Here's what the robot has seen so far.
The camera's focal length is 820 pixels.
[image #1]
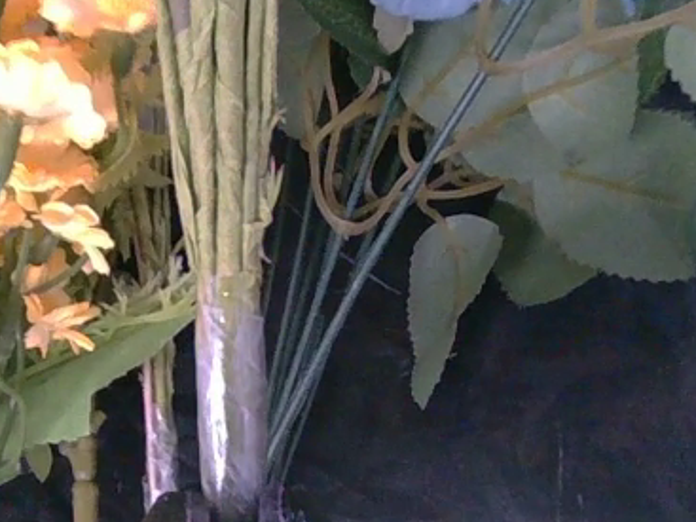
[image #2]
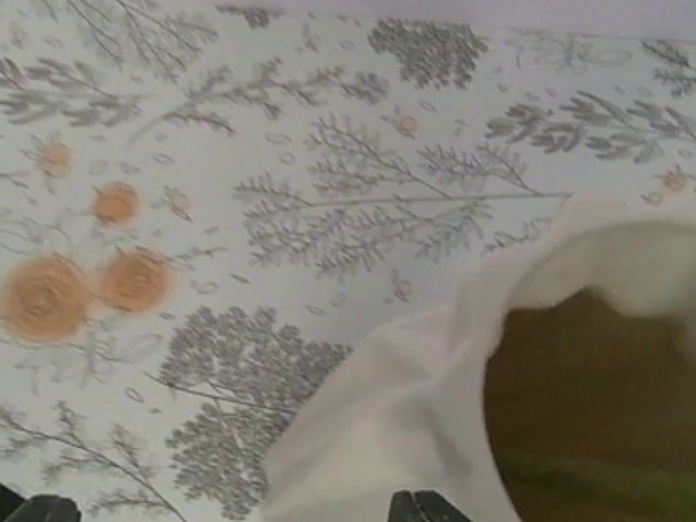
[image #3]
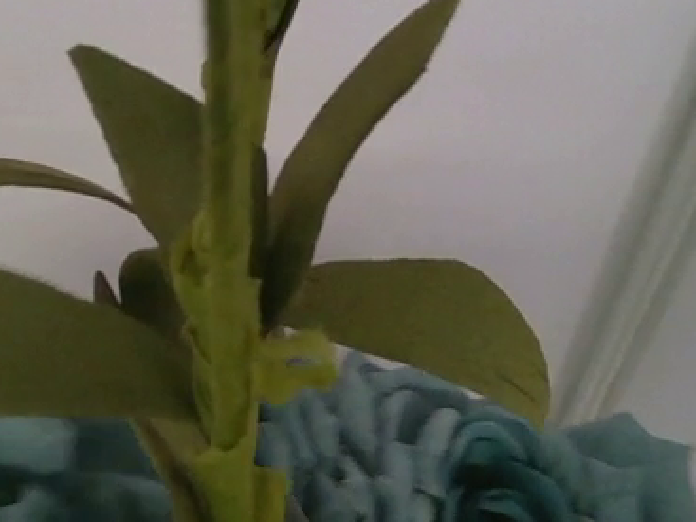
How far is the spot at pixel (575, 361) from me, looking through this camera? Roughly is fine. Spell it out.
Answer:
Five hundred fifty-nine millimetres.
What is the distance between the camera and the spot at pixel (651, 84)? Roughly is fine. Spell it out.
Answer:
Four hundred twenty-nine millimetres.
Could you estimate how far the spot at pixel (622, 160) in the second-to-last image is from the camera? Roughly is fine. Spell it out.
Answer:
Four hundred sixteen millimetres.
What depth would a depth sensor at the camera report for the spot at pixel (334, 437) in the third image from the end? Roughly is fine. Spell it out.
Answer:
Two hundred eight millimetres.
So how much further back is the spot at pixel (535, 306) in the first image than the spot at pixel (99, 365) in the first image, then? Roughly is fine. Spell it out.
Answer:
Sixty-six millimetres.
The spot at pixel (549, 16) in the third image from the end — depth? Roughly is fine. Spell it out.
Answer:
One hundred sixty-one millimetres.
